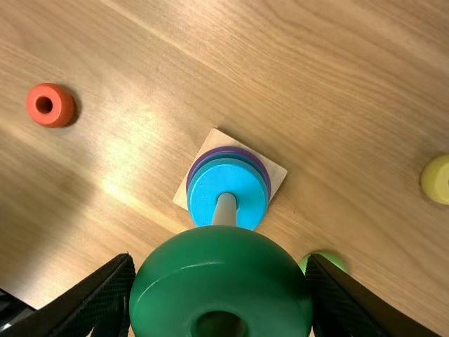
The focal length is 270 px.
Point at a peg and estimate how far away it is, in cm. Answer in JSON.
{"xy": [225, 210], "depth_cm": 16.5}
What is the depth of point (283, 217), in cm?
28.5
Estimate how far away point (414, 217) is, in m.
0.277
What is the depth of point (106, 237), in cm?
30.1
